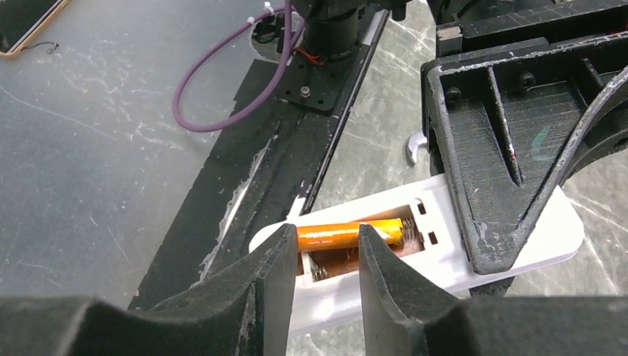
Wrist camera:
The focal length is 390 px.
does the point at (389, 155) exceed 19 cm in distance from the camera yes
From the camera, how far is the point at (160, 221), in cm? approx. 39.8 cm
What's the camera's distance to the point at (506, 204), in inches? approx. 5.3 in
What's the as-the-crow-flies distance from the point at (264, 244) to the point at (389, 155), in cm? approx. 31.8 cm
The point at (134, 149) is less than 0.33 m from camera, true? no
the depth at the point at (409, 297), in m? approx. 0.077 m
